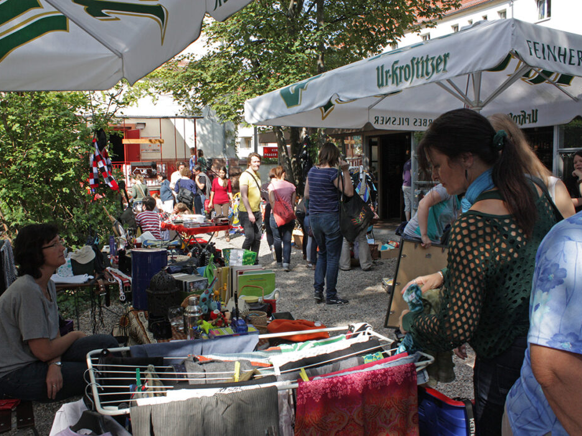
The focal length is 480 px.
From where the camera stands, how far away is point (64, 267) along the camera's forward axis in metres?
5.16

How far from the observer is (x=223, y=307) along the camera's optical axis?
3805mm

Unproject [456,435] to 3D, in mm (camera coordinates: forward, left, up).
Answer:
(2118, -721, -949)

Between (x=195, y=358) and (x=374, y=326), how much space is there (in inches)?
128

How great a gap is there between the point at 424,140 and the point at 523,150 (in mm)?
1252

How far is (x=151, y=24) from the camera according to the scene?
281 cm

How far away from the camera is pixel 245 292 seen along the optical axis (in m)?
4.22

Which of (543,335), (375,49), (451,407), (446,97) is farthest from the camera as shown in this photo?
(375,49)

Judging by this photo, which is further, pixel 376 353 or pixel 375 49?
pixel 375 49

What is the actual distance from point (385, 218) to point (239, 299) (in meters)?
10.8

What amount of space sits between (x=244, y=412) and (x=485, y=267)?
1127 mm

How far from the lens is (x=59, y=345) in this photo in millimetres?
3112

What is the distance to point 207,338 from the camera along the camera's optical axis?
9.26 feet

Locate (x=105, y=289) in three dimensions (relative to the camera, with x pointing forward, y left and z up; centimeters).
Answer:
(511, 198, -77)

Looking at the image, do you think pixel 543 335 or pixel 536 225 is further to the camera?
pixel 536 225

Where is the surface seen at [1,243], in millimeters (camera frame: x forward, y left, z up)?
(4418, 2686, -234)

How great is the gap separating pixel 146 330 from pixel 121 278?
5.35 feet

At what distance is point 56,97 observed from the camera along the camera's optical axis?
708 cm

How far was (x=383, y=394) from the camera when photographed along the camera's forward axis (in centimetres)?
219

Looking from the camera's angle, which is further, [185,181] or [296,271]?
[185,181]

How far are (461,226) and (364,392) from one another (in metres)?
0.96

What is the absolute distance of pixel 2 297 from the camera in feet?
9.74

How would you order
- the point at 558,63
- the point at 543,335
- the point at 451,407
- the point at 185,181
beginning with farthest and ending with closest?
the point at 185,181 > the point at 558,63 > the point at 451,407 > the point at 543,335
